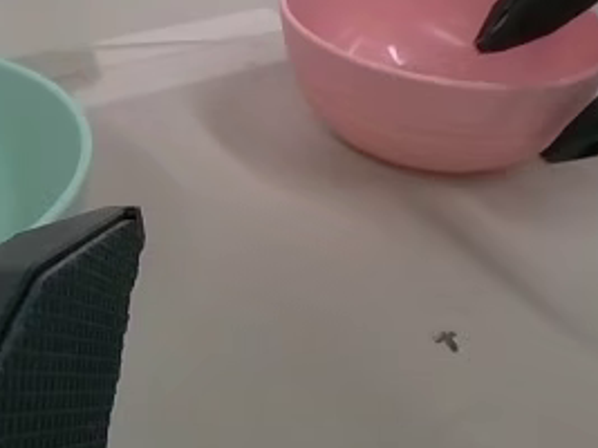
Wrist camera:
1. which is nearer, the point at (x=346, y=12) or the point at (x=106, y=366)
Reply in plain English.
Pretty sure it's the point at (x=106, y=366).
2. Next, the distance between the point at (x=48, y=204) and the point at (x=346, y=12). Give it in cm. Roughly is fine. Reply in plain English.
Estimated: 17 centimeters.
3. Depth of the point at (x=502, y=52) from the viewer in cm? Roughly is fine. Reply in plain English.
Looks like 37 centimeters.
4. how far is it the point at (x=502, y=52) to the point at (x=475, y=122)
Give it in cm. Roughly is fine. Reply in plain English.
Estimated: 8 centimeters.
